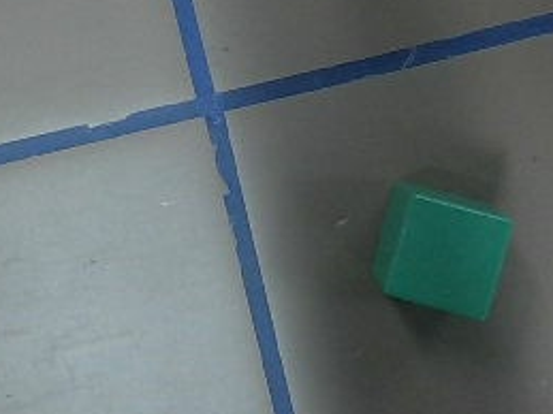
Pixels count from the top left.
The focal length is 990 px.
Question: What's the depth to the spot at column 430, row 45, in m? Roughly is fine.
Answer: Looking through the camera, the spot at column 430, row 45 is about 0.50 meters away.

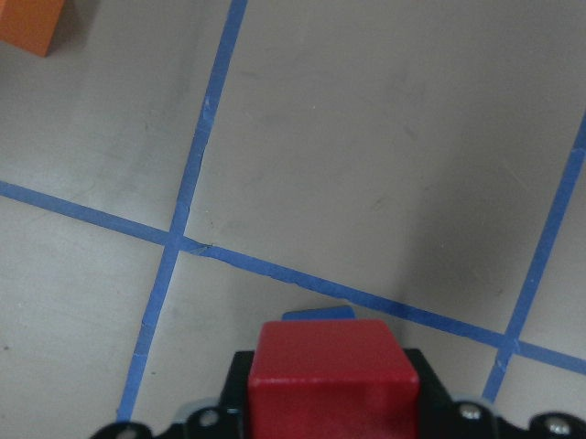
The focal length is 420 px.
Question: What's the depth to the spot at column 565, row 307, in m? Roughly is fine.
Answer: Looking through the camera, the spot at column 565, row 307 is about 0.29 meters away.

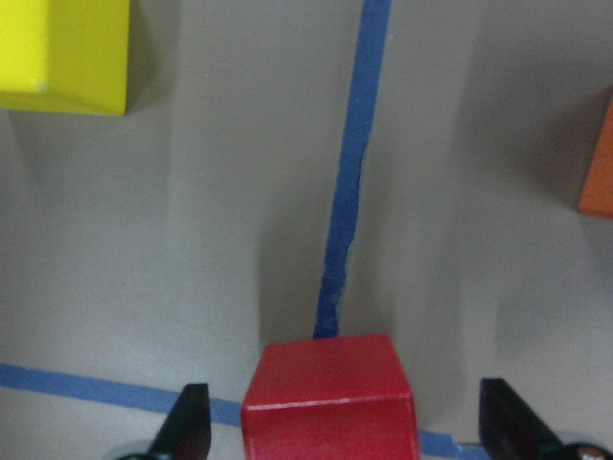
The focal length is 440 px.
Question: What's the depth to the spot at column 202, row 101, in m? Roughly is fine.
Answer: Looking through the camera, the spot at column 202, row 101 is about 0.16 meters away.

